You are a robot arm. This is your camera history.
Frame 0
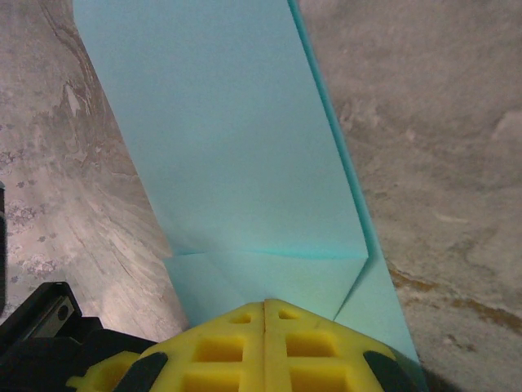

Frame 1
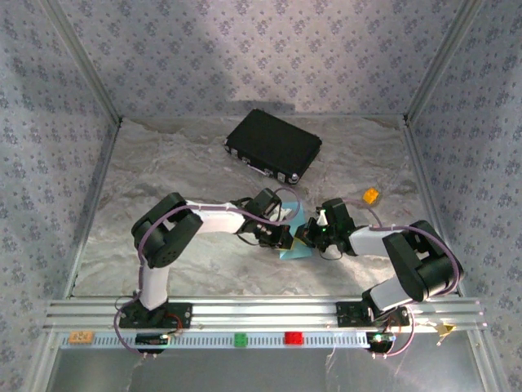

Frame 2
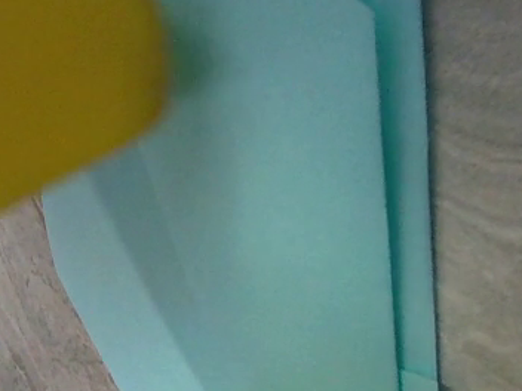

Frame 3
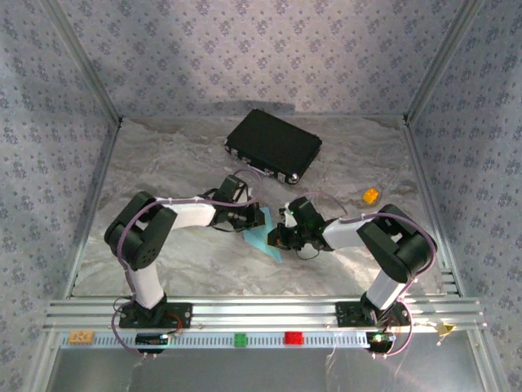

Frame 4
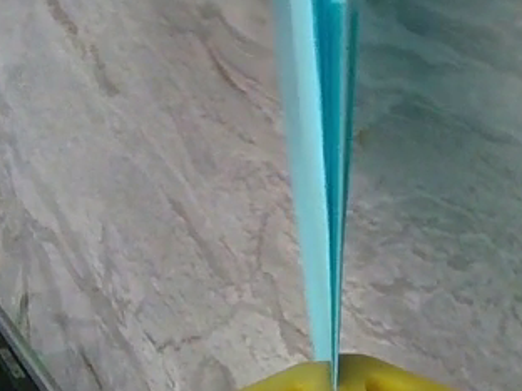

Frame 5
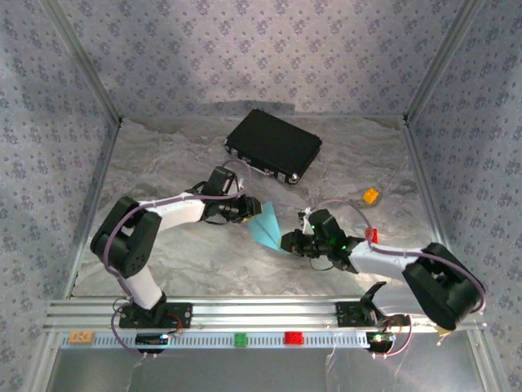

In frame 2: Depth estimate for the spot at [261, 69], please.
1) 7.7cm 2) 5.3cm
1)
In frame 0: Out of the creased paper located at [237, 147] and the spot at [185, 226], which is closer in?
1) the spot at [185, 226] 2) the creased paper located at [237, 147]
2)
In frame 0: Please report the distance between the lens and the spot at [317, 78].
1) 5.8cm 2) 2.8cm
1)
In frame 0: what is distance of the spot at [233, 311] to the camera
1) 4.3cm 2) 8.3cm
2)
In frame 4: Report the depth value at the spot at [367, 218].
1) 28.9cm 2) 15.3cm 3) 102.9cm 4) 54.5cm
2)
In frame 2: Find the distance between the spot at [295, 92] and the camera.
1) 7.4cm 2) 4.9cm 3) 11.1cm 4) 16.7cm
1)
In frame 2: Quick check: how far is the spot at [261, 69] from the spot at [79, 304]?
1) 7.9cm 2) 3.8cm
1)
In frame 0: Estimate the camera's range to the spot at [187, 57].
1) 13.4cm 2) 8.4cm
2)
